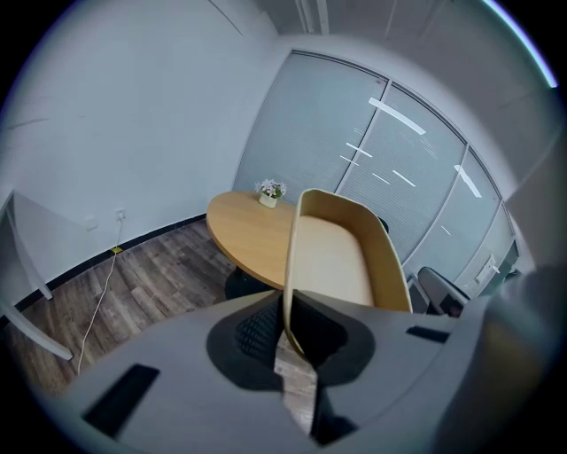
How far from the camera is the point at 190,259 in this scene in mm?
1158

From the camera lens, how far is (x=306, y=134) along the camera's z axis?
3.512 ft

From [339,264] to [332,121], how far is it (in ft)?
4.36

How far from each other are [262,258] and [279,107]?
1.38 meters

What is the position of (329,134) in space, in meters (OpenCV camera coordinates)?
(0.401, -0.837, 1.018)

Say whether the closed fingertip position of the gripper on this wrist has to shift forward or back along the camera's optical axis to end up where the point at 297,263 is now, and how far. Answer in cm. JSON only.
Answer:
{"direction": "forward", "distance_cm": 4.0}

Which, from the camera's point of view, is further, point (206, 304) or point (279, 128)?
point (279, 128)

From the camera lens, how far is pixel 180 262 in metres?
1.07

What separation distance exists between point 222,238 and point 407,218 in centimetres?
158.1

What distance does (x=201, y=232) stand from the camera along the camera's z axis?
1.53m

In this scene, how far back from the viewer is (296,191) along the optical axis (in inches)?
51.19

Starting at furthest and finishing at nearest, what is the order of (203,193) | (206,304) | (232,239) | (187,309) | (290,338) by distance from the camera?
(203,193), (206,304), (187,309), (232,239), (290,338)

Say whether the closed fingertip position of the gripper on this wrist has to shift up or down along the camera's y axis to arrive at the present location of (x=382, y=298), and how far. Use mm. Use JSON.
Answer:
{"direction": "down", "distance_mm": 34}

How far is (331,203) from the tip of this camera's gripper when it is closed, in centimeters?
13.1

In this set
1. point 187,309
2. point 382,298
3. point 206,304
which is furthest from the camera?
point 206,304

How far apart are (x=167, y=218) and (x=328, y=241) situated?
63.41 inches

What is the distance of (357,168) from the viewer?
1.06m

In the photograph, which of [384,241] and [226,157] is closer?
[384,241]

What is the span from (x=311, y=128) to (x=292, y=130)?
0.17 meters

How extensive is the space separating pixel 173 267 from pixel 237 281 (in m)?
0.62

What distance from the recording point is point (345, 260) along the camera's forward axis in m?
0.16

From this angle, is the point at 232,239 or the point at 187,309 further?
the point at 187,309

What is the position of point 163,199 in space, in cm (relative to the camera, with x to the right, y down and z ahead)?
(-113.0, -26.2, 98.7)

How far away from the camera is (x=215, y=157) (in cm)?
114.7

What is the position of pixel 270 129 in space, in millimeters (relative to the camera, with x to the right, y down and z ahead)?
(-132, -961, 1133)

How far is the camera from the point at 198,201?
131.3 centimetres

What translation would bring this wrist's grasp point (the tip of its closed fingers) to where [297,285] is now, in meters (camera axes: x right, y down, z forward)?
(0.006, 0.009, 0.029)
